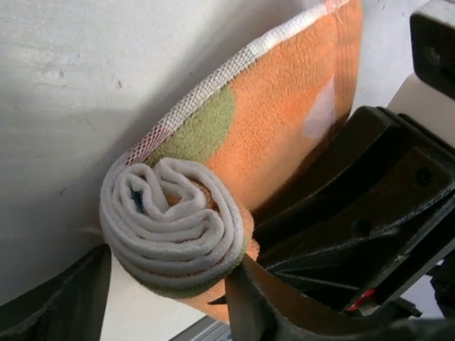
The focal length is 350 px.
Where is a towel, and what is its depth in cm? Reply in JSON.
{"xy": [179, 196], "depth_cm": 11.9}
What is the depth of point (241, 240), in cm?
11.7
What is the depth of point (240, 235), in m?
0.12
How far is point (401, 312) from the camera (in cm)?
43.3
